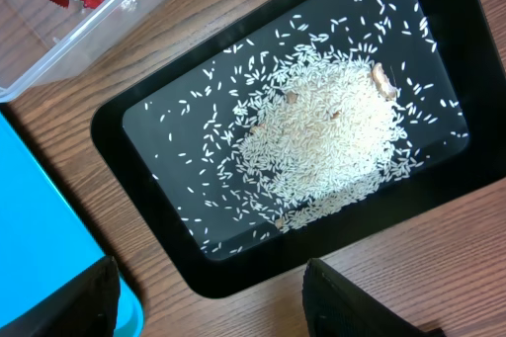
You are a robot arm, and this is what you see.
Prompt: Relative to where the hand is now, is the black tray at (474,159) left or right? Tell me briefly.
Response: right

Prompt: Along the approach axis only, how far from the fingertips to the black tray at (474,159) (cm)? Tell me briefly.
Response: Still 16.3 centimeters.

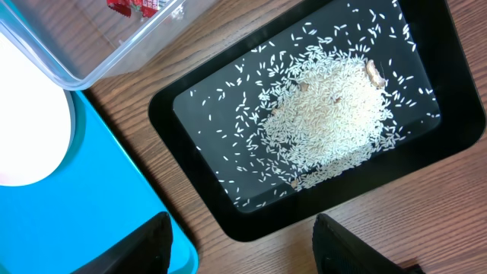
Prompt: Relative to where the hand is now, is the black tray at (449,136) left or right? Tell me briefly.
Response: right

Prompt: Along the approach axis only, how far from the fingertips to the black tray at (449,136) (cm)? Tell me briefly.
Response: Still 15.9 centimeters.

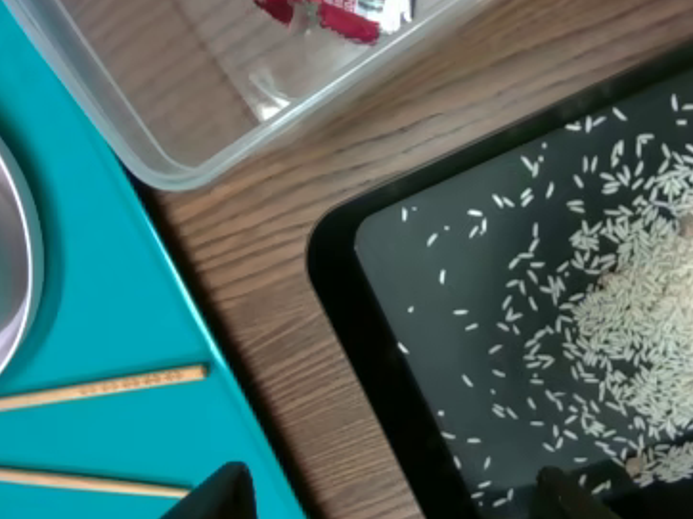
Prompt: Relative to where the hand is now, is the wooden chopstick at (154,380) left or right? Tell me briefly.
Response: left

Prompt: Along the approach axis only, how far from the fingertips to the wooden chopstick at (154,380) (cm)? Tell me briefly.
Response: Still 19.6 centimeters.

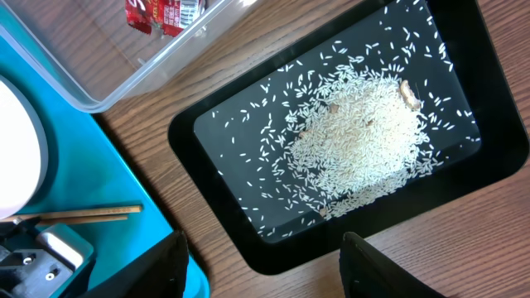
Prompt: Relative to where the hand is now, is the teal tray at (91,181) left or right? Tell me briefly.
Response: left

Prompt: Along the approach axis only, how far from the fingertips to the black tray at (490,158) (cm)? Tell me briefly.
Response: Still 15.9 centimeters.

